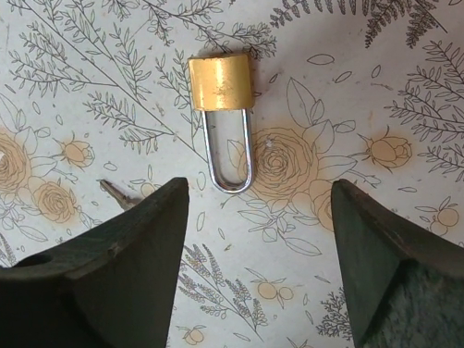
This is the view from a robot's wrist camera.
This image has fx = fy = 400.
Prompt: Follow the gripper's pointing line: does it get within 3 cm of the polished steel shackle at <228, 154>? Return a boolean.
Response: False

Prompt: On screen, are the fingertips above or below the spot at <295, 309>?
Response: Above

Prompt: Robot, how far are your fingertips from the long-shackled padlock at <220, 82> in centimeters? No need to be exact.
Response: About 6 cm

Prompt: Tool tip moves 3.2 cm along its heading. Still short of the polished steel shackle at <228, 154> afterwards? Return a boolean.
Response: True

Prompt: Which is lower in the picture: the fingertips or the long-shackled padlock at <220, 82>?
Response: The fingertips

